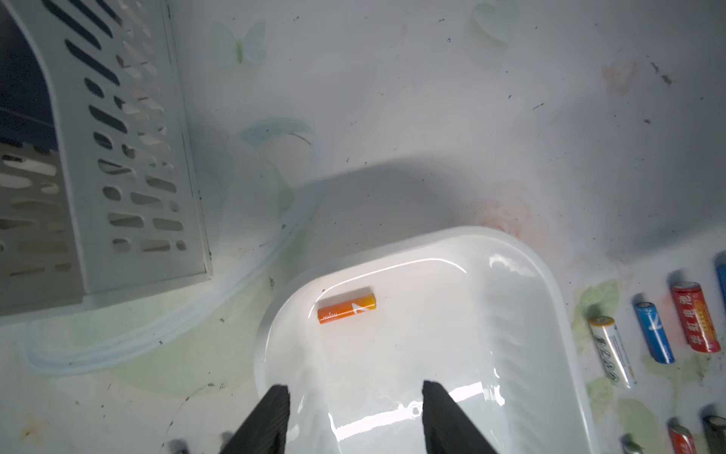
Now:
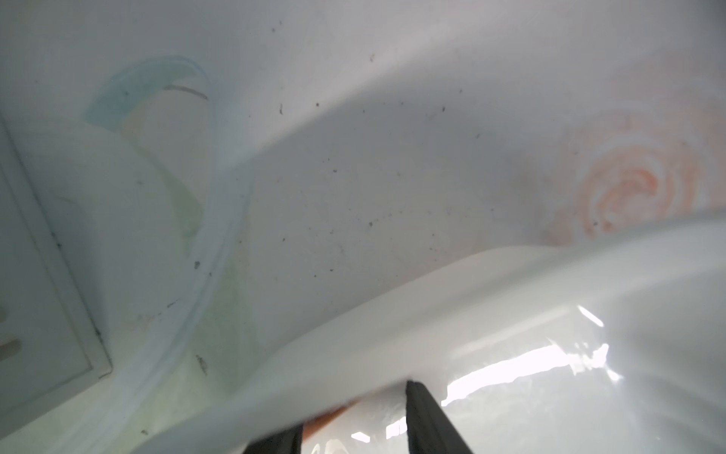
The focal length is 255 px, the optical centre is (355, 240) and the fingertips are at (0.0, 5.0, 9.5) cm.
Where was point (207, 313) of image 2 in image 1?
[282, 253]
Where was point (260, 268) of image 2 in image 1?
[318, 235]
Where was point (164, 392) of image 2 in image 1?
[242, 296]
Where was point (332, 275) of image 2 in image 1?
[356, 246]
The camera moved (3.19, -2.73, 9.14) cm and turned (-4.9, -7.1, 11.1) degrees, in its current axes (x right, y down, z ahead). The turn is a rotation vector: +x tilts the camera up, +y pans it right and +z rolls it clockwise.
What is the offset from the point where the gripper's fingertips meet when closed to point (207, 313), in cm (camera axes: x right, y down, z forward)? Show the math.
Match in image 1: (282, 253)
Lens distortion: small
Corrected for the turn = (282, 253) rotated by (4.9, 7.1, -11.1) degrees = (317, 242)
Parallax in x = 317 - 207 = 110 px
Pixels from centre = 317 - 355 = -38 px
Depth = (focal length × move right - pixels from centre × move ahead) / parallax = (255 × 3.19 - (-38) × 9.14) / 110 = (813.45 - (-347.32)) / 110 = 1160.77 / 110 = 10.6 cm
Right of the camera ≈ -6.2 cm
Down from the camera ≈ 2.8 cm
From the fingertips = (right, down, depth) - fingertips = (-6.2, 2.8, 10.6) - (0.0, 5.0, 9.5) = (-6.2, -2.2, 1.1) cm
Would closing now pinch that exact spot? no
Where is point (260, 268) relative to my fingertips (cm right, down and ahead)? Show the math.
Match in image 1: (318, 235)
Lens distortion: small
Corrected for the turn = (318, 235) rotated by (4.9, 7.1, -11.1) degrees = (347, 218)
Parallax in x = 347 - 260 = 87 px
Pixels from centre = 347 - 355 = -8 px
Depth = (focal length × move right - pixels from centre × move ahead) / parallax = (255 × 3.19 - (-8) × 9.14) / 87 = (813.45 - (-73.12)) / 87 = 886.57 / 87 = 10.2 cm
Right of the camera = (x - centre x) × depth / focal length = (260 - 355) × 10.2 / 255 = -3.8 cm
Down from the camera = (y - centre y) × depth / focal length = (268 - 240) × 10.2 / 255 = 1.1 cm
From the fingertips = (right, down, depth) - fingertips = (-3.8, 1.1, 10.2) - (0.0, 5.0, 9.5) = (-3.8, -3.9, 0.7) cm
Would closing now pinch that exact spot? no
